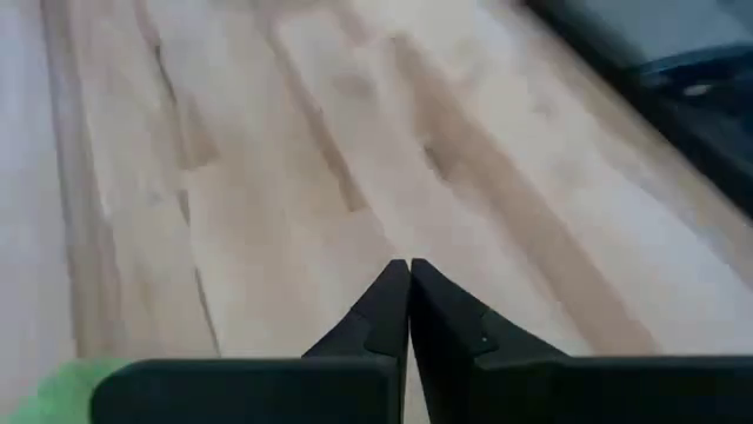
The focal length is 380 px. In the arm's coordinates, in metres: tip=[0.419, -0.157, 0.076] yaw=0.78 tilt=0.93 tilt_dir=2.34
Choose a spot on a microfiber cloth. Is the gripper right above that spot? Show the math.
Microfiber cloth: pixel (59, 404)
Where the gripper would land: (393, 347)
Error right in the image ~ -0.122 m
Error up in the image ~ -0.027 m
Image right, in the arm's axes = (cos(yaw), sin(yaw)) = (cos(0.78), sin(0.78)) = (0.711, 0.703)
Image up, in the arm's axes = (-sin(yaw), cos(yaw)) = (-0.703, 0.711)
Move = error right * image right + error up * image up = -0.122 * (0.711, 0.703) + (-0.027) * (-0.703, 0.711) = (-0.068, -0.105) m
Target = tip + move = (0.419, -0.157) + (-0.068, -0.105) = (0.351, -0.262) m
Distance to move = sqrt((-0.068)**2 + (-0.105)**2) = 0.125 m
Lined up (within 0.02 m)? 0.125 >= 0.02, so no
